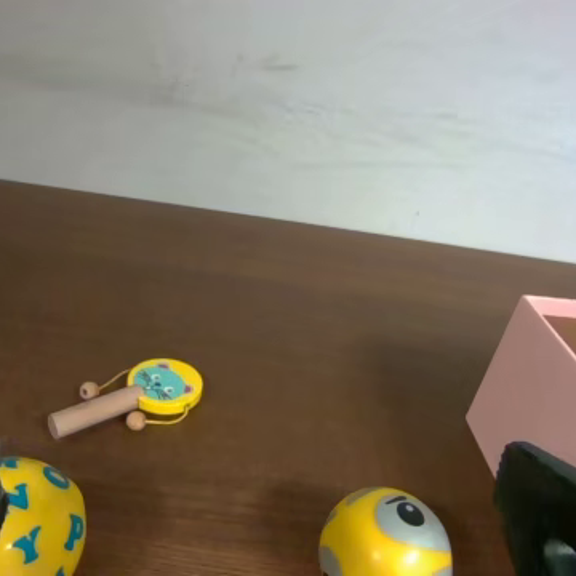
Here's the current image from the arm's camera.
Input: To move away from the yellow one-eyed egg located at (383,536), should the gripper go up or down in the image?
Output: up
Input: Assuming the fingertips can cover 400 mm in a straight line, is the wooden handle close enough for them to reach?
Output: Yes.
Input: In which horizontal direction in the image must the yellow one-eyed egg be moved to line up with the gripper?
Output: left
